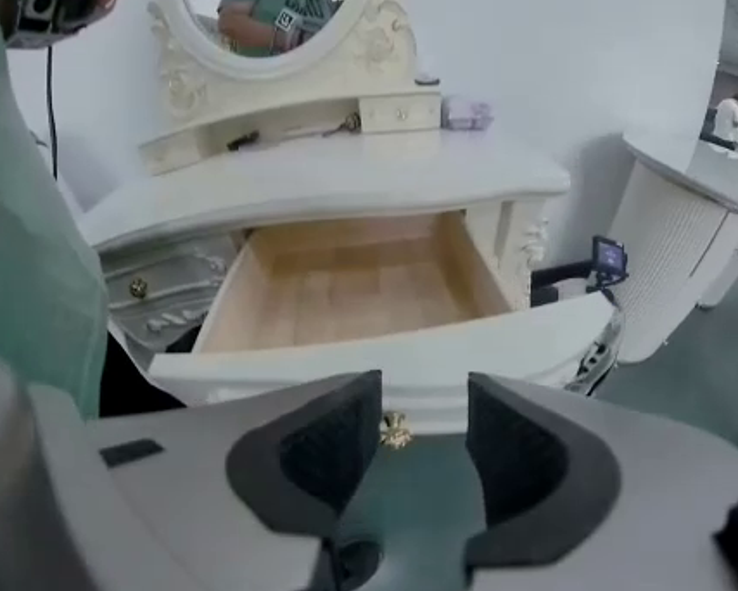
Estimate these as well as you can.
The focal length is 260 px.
- What's the range from the camera to the spot at 477,99? Answer in mm. No need to be exact. Number only.
= 412
- Give me the range from the camera to the spot at 626,99. Answer in mm. No need to be exact. Number only.
= 442
- Depth to the spot at 334,422, please. Answer in mm. No need to be exact. Number only.
= 85
- Can you tell how far the spot at 325,308 is from the camera? Answer in mm. No need to be exact. Number only.
= 378
- Which of the two, the spot at 593,225 or the spot at 272,237, is further from the camera?
= spot at 593,225
- Estimate, in the real 3D scene, the distance from the spot at 462,239 to the spot at 477,99. Answer in mm. No need to be exact. Number only.
= 353
- How far away from the viewer does the spot at 462,239 sit? Answer in mm. No need to be exact. Number only.
= 330
- If you measured straight from the spot at 593,225 to the spot at 626,99 with a ruler, what would you get? Answer in mm. No need to be exact. Number only.
= 527
